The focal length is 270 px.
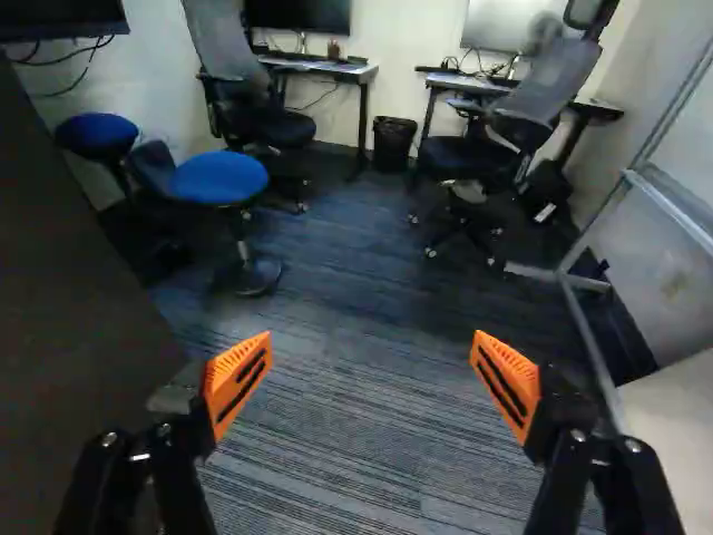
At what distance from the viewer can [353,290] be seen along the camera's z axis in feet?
4.412

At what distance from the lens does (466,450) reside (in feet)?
2.845

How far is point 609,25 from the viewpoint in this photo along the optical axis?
65.08 inches

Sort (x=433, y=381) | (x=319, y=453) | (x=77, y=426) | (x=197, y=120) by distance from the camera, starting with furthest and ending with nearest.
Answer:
(x=197, y=120) > (x=433, y=381) > (x=319, y=453) > (x=77, y=426)

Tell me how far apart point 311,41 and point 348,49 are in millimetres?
308

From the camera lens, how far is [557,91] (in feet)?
3.665

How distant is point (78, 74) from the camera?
48.59 inches

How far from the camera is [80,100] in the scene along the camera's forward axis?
129.7cm

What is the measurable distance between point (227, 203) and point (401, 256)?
0.964 meters

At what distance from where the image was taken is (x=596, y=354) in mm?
1053

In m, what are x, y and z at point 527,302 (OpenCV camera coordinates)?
(0.836, 0.129, 1.367)

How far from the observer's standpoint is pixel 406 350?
3.673 ft

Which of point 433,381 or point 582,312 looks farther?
point 582,312

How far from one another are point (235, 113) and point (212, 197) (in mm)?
1030

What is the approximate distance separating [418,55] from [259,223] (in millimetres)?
1786

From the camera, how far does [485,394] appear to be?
100.8cm

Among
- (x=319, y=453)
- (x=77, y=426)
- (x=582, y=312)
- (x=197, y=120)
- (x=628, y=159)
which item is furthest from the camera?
(x=197, y=120)

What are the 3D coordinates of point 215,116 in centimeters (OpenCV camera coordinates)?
(-80.0, -85.7, 139.8)

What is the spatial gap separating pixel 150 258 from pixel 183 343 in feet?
1.695

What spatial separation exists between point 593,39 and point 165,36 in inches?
92.55

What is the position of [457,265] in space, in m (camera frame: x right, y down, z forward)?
(0.531, -0.069, 1.543)

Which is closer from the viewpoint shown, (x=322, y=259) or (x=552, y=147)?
(x=322, y=259)
